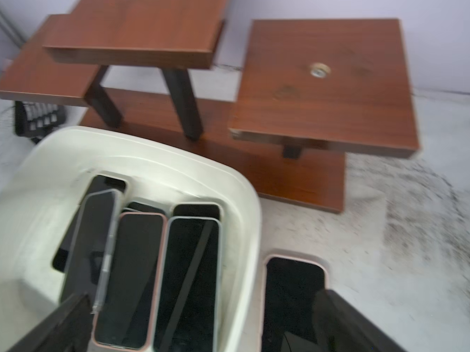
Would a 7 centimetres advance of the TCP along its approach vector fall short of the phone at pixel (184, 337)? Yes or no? Yes
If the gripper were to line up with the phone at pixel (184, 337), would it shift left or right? left
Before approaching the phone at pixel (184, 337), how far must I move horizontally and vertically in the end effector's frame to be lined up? Left 2.0 centimetres, down 19.2 centimetres
